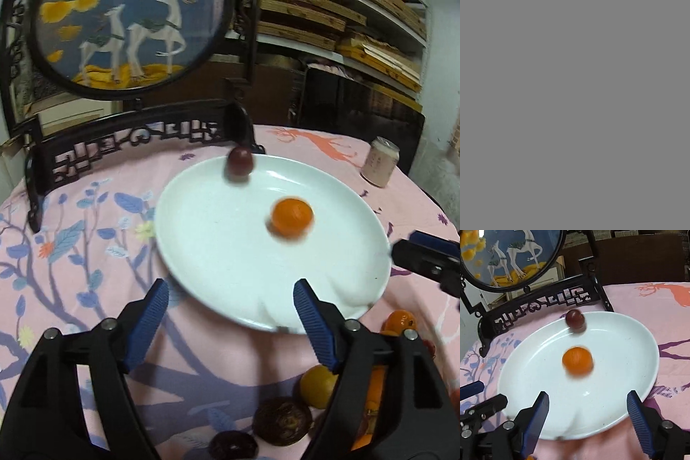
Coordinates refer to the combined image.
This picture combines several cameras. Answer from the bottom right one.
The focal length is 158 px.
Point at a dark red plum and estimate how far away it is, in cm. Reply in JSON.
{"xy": [575, 320], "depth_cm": 29.3}
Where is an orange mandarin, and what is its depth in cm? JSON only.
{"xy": [577, 360], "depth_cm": 22.4}
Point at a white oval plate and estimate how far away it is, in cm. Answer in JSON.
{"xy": [629, 353], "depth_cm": 24.1}
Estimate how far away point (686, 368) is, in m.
0.196
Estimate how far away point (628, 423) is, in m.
0.170
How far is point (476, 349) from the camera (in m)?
0.422
